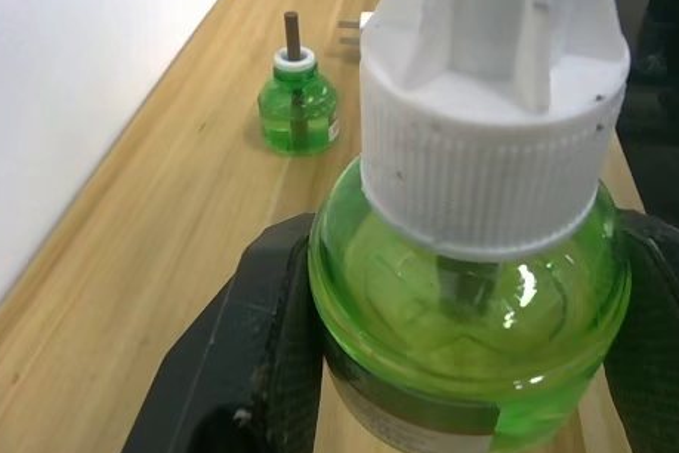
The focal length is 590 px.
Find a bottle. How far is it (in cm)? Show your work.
Pixel: (296, 98)
Opposite edges: (266, 85), (328, 82)
Apparent span = √((328 − 266)² + (85 − 82)²) = 62 px
Physical span ≈ 3.4 cm
Depth = focal length × physical span / apparent span = 590 × 3.4 / 62 = 32.4 cm
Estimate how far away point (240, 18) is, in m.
0.459
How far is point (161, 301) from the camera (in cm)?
24.7
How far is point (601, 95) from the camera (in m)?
0.056
